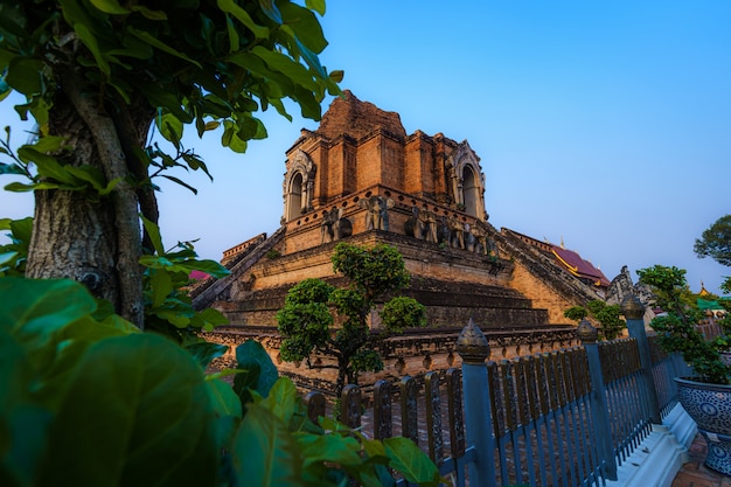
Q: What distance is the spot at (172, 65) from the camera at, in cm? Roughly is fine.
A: 156 cm
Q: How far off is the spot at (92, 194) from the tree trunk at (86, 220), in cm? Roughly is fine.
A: 9 cm
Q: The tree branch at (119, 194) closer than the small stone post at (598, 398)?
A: yes
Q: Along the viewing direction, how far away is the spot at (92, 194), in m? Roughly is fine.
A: 1.51 m
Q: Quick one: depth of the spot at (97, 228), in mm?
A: 1520 mm
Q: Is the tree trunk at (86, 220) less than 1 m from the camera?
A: no
